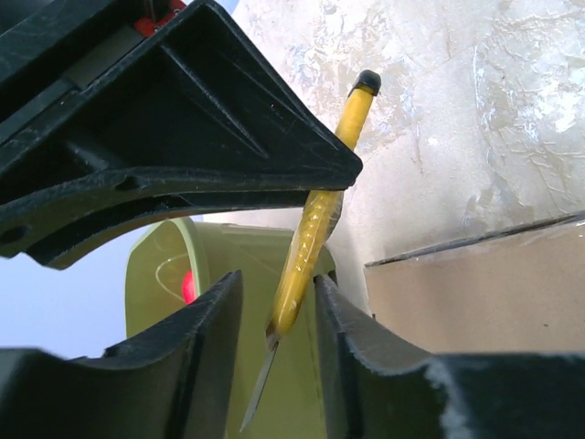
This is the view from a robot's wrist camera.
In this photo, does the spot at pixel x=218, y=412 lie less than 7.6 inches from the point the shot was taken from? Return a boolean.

true

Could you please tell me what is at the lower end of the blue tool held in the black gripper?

The tool is actually yellow rather than blue, and it has a thin metal tip at its lower end.

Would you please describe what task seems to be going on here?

Robot grippers seem to be handling a slim tool, perhaps passing it from one to the other.

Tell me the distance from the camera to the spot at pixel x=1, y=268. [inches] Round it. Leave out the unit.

19

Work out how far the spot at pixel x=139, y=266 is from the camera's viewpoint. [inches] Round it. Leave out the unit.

19

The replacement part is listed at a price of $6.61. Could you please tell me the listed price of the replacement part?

The replacement part is listed at $6.61.

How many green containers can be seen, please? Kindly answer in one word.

One

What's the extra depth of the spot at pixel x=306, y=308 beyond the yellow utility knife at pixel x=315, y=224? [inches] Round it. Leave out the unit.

8

